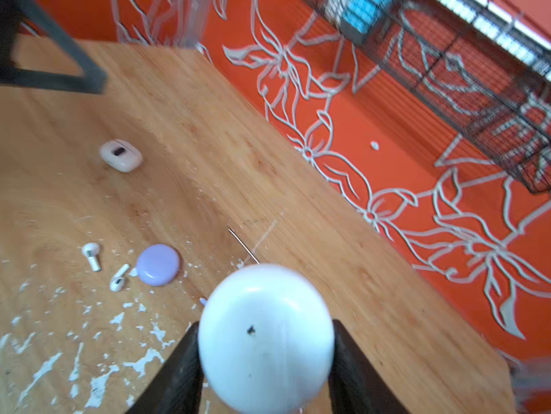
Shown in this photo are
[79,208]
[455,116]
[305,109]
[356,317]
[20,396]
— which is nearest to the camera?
[20,396]

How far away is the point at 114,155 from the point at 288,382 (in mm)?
371

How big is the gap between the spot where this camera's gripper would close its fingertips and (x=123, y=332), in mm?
231

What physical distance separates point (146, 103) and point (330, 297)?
0.500 meters

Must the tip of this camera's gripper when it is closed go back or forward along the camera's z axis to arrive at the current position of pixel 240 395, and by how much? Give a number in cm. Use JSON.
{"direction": "back", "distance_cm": 1.8}

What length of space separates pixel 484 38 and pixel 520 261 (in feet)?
1.352

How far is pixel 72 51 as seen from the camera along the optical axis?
5.91 inches

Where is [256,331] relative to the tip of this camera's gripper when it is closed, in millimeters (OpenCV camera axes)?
(-2, -9, -17)

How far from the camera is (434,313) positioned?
0.526 metres

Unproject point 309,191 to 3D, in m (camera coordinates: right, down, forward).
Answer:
(0.079, -0.035, 0.558)

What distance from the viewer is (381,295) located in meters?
0.476

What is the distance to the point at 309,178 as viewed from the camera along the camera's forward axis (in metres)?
0.592

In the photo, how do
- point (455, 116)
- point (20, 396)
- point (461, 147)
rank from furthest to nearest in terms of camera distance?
point (461, 147) > point (455, 116) > point (20, 396)

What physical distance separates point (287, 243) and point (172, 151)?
0.872ft

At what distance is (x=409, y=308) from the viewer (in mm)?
495

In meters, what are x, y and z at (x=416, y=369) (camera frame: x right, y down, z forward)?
(0.241, 0.259, 0.415)

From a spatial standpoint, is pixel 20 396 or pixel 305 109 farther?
pixel 305 109

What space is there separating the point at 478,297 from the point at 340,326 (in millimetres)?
675

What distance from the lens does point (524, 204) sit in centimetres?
46.3

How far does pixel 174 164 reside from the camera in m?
0.407

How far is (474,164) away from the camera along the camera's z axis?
48.0 cm

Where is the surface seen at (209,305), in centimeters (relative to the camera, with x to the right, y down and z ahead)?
(-2.4, 3.2, 8.2)

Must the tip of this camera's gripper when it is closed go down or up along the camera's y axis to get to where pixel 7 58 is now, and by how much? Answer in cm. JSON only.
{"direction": "up", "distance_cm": 14.1}

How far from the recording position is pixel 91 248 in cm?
26.8

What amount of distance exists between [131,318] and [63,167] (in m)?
0.219

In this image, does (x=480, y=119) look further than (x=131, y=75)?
No

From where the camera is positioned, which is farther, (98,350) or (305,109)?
(305,109)
